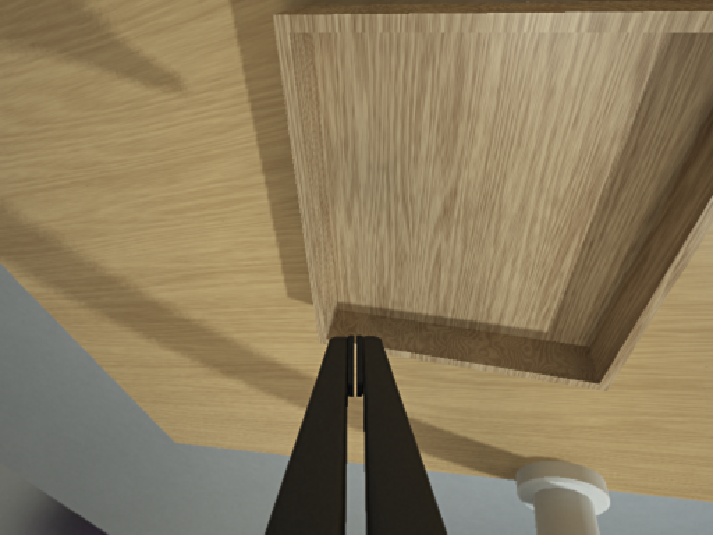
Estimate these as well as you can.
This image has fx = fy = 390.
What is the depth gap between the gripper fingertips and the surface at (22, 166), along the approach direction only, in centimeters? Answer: 20.9
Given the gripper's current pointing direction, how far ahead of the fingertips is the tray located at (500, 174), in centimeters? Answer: 11.9
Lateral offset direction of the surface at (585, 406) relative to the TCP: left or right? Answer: right
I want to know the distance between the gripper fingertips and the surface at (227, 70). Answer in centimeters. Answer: 18.8
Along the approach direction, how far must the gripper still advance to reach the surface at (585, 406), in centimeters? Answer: 8.5
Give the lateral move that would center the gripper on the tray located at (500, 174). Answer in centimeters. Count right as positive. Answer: 8.7
